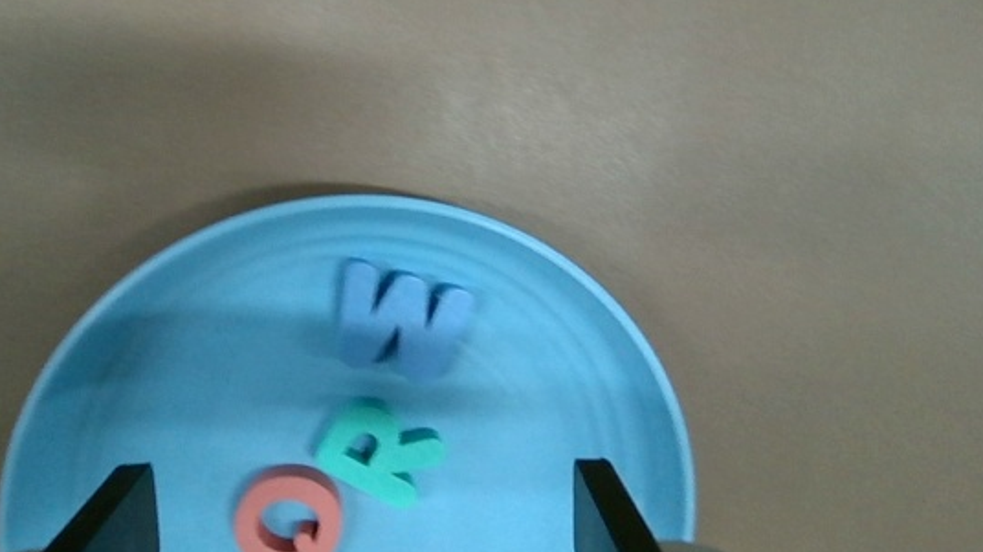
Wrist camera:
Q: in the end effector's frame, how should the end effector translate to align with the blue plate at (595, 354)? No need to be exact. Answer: right 7cm; up 1cm
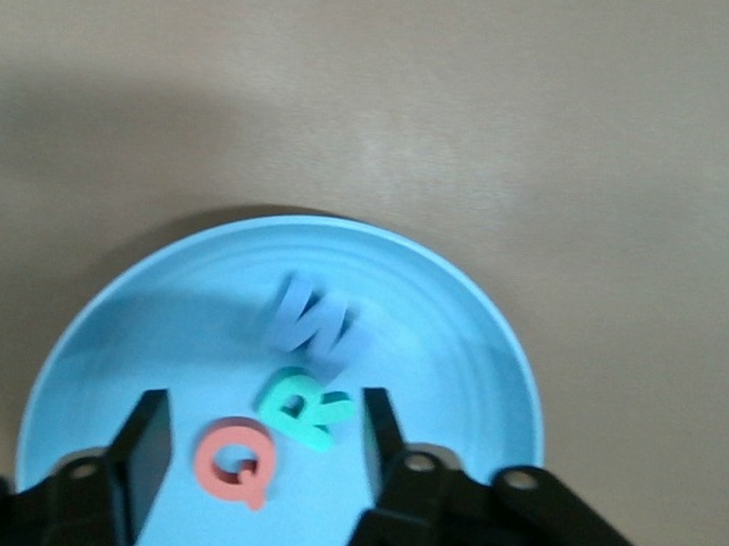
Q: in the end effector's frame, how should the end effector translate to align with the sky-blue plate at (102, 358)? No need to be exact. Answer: left 6cm; up 0cm
